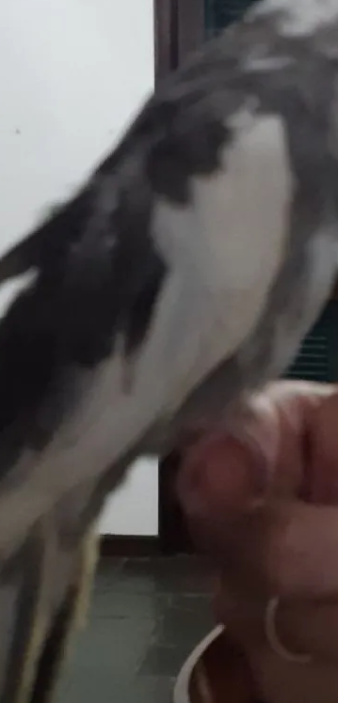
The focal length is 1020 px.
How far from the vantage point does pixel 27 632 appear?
217 millimetres

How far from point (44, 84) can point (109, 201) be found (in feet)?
3.54

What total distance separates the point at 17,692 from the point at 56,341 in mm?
77

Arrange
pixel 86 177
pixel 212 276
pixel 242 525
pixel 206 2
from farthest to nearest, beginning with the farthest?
pixel 206 2 > pixel 242 525 > pixel 86 177 > pixel 212 276

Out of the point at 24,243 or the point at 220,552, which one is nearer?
the point at 24,243

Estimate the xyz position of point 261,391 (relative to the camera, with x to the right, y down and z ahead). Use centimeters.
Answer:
(2, 1, 27)

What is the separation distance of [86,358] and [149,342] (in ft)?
0.04

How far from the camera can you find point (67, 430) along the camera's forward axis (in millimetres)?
206

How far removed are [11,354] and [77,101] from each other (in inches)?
42.5

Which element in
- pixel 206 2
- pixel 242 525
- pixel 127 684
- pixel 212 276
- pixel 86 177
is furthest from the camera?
pixel 206 2

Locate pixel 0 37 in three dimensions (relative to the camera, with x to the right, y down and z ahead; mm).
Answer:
(-204, -380, 1236)

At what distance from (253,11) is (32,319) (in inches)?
4.2

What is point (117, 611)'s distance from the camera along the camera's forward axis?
1080mm

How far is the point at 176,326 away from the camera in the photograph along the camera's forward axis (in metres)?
0.21

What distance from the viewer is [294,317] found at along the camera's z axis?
0.76 ft

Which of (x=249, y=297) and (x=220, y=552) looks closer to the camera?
(x=249, y=297)

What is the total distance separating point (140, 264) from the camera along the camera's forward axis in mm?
205

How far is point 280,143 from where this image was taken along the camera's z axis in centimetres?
21

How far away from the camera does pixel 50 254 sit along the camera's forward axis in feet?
0.70

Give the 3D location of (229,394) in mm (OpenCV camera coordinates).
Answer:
(15, 10, 248)

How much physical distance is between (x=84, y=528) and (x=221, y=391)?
5 centimetres

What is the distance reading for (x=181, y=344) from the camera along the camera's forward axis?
21 centimetres

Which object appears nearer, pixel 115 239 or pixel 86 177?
pixel 115 239
